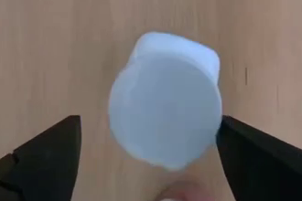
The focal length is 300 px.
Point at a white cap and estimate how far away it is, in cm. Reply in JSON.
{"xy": [165, 101], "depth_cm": 10.5}
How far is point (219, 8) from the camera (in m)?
0.220
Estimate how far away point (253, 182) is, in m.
0.083
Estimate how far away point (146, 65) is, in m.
0.105
